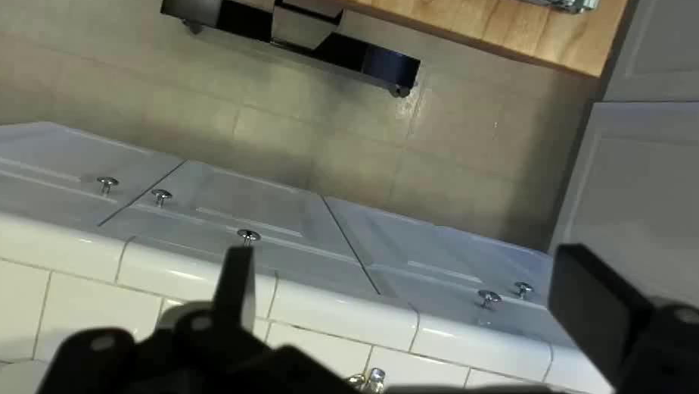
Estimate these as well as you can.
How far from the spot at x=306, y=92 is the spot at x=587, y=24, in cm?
Just about 96.6 centimeters.
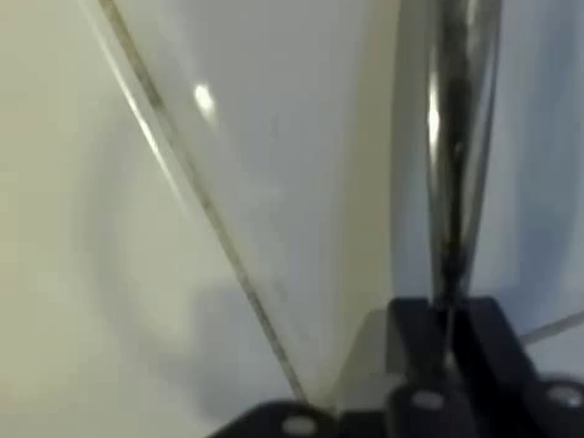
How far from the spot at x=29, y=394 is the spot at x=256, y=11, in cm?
Just about 9.1 centimeters.
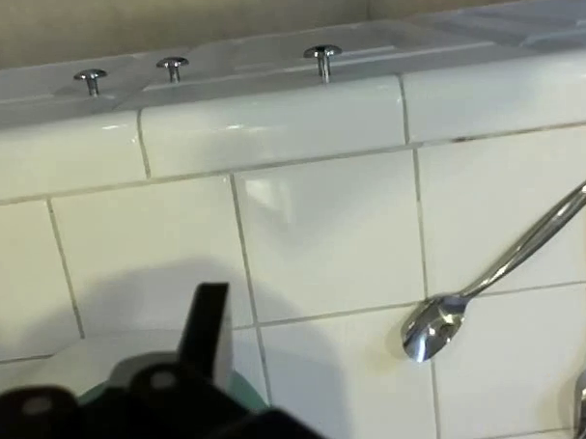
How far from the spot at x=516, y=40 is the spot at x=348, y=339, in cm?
Just about 32.4 centimeters.
